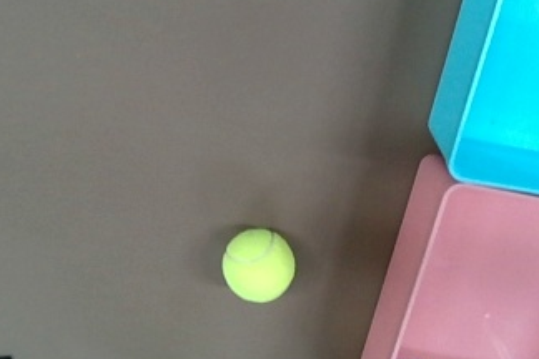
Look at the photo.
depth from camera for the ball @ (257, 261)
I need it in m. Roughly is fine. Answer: About 0.57 m from the camera.
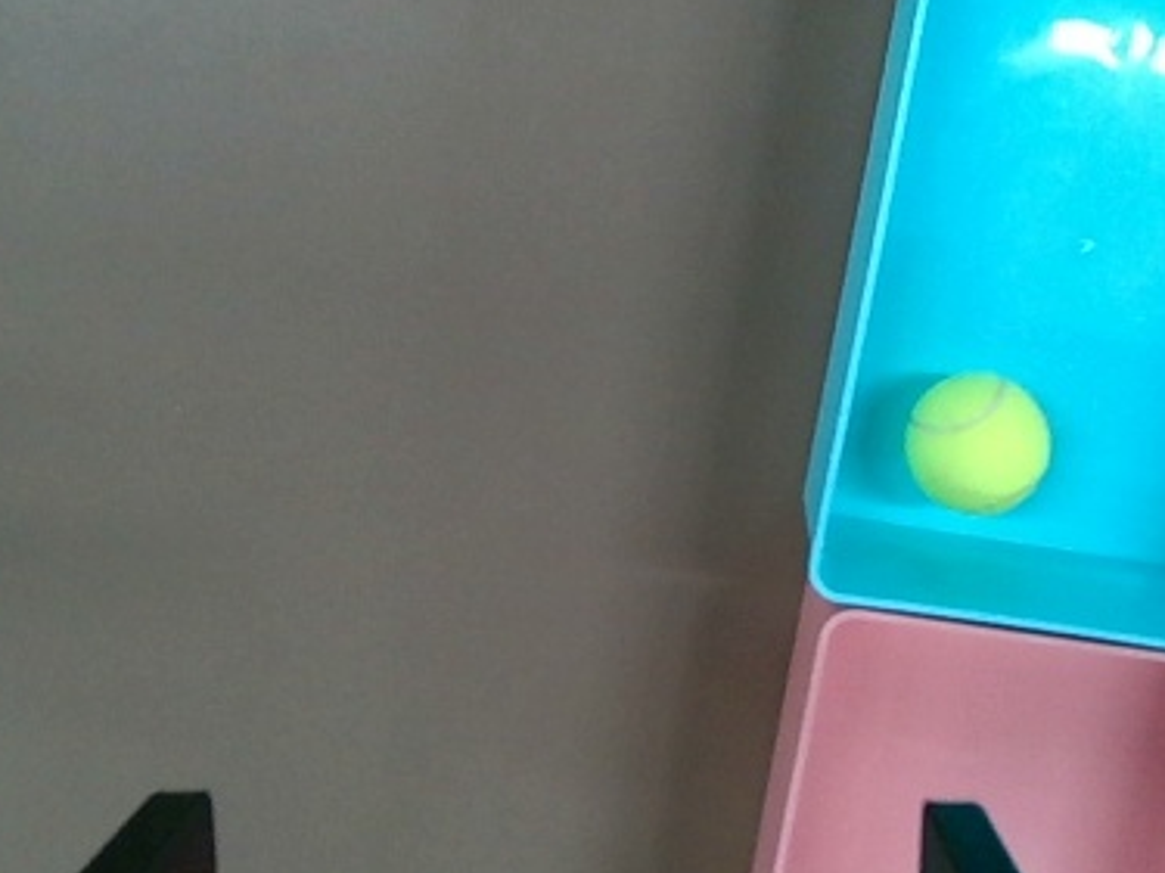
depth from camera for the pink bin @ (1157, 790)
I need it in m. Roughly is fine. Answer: About 0.63 m from the camera.
